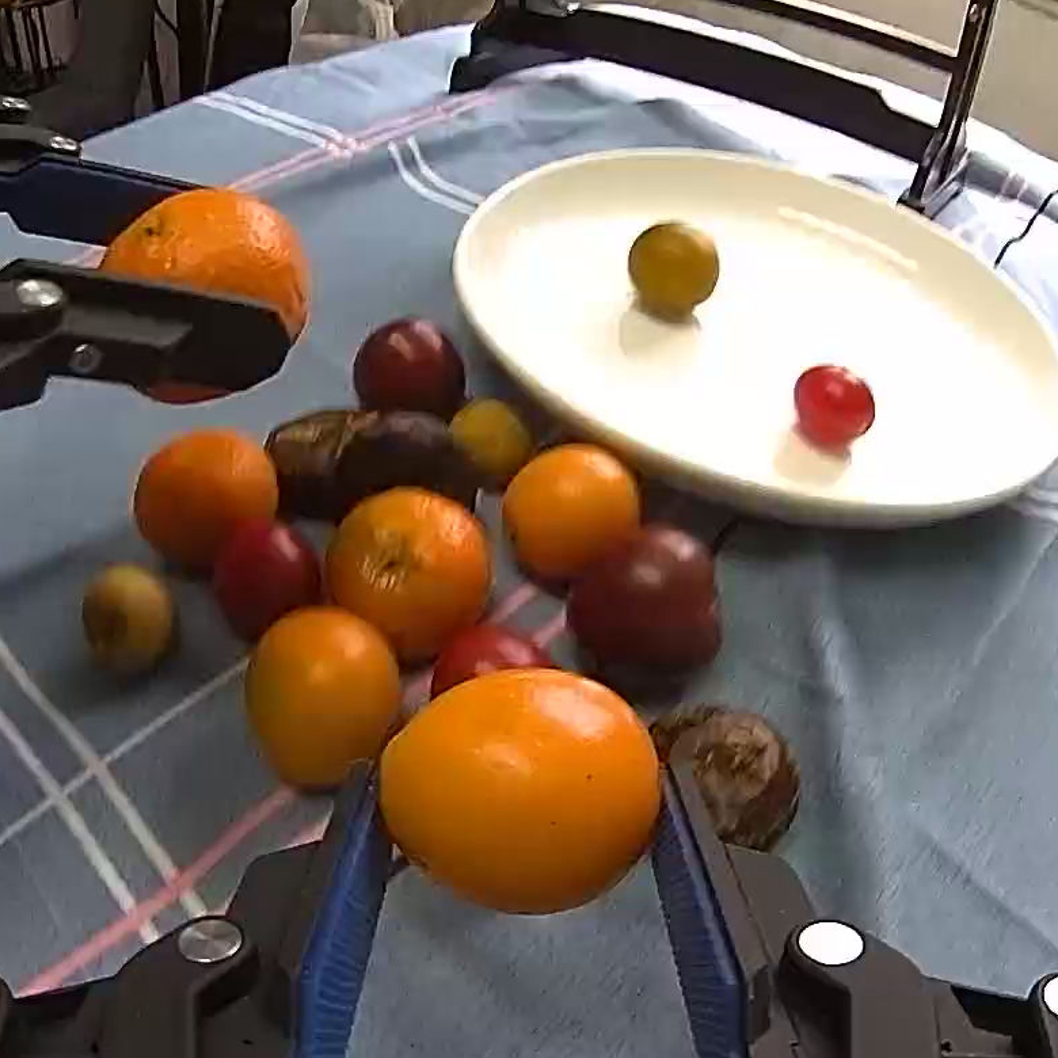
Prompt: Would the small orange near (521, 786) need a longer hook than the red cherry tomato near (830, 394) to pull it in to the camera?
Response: no

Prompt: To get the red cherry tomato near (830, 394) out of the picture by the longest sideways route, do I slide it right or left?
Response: left

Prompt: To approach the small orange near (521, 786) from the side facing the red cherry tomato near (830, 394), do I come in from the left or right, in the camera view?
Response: right

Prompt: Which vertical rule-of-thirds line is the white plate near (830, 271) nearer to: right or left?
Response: right

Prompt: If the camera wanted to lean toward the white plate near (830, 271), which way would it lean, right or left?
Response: right

